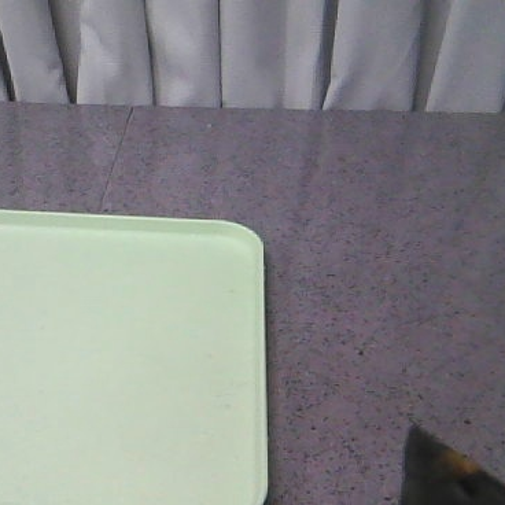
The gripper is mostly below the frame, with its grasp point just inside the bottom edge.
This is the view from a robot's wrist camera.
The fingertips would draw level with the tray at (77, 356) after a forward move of 26.6 centimeters.
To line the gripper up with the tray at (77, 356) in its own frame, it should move 5.5 centimeters to the left and 9.2 centimeters down.
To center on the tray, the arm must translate left.
